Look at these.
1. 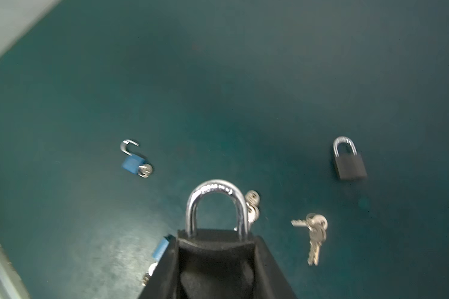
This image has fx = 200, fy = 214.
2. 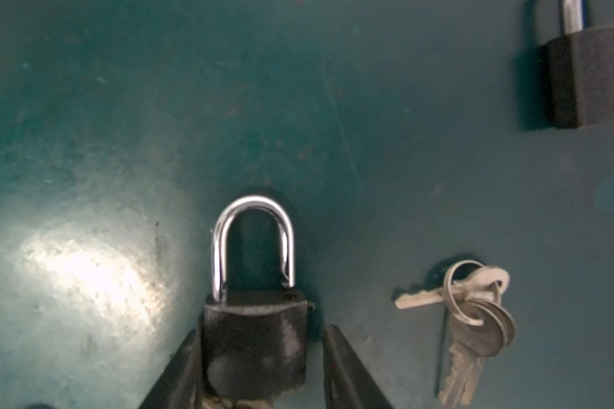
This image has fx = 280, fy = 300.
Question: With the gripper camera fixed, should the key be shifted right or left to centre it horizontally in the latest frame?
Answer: Left.

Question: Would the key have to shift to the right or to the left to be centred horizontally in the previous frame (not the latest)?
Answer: Left.

